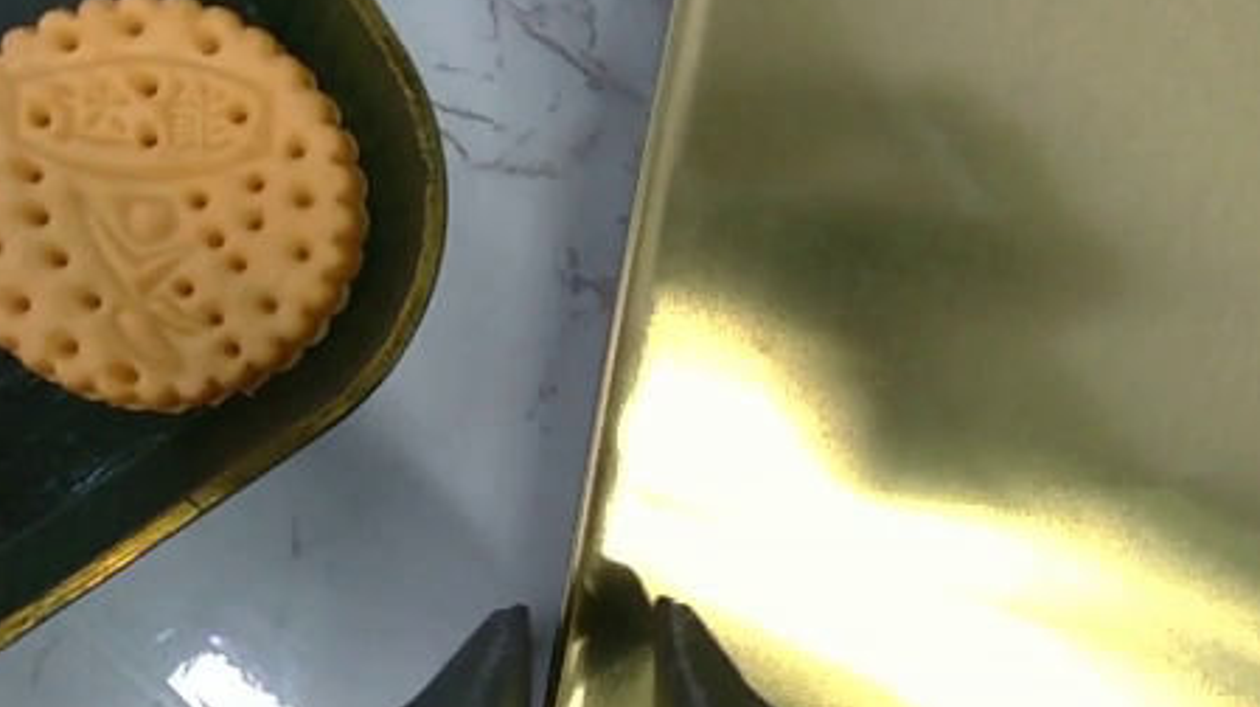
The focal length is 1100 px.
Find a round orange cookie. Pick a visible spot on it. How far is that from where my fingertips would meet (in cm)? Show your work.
Where the fingertips would meet: at (587, 636), depth ~ 14.9 cm
Round orange cookie: at (150, 186), depth ~ 12.5 cm
Forward = object depth - fingertip depth = 12.5 - 14.9 = -2.4 cm
Right of the fingertips ~ -5.0 cm
Down from the fingertips ~ -5.4 cm
Total distance = sqrt(forward**2 + right**2 + down**2) = sqrt((-2.4)**2 + (-5.0)**2 + (-5.4)**2) = 7.7 cm
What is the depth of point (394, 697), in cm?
15.2
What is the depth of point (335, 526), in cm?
14.8
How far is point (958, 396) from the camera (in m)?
0.157
